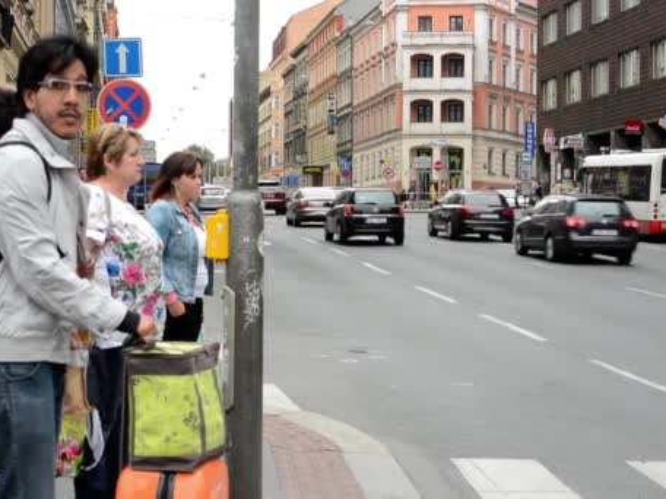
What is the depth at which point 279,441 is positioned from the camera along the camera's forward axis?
7.07 meters

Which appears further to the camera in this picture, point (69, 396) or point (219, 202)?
point (219, 202)

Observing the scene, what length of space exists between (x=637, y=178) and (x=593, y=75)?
19.1m

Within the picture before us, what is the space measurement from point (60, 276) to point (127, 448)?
1191mm

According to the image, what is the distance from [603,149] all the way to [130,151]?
1693 inches

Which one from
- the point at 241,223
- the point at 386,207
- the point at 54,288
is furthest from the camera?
the point at 386,207

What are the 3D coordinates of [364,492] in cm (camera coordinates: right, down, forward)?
(16, 123, 603)

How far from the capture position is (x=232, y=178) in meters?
5.34

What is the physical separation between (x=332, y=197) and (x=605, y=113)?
1524 cm

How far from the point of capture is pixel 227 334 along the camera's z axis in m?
5.26

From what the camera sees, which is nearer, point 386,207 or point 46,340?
point 46,340

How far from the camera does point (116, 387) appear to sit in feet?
16.1

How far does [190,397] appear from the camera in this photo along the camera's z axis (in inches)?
163

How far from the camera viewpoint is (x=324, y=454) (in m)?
6.78

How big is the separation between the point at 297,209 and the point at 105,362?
3775cm

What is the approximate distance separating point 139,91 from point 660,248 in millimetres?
20737

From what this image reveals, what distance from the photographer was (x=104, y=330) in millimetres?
3480

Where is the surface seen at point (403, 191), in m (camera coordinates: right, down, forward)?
(4.71, -3.84, 79.30)

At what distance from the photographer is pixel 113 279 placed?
4990mm

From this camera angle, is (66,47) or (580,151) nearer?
(66,47)

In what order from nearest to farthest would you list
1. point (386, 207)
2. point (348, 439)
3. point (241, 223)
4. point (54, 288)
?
point (54, 288) < point (241, 223) < point (348, 439) < point (386, 207)

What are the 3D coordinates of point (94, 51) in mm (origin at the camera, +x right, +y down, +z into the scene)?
(-749, -621, 3710)

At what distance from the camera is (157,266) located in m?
5.15
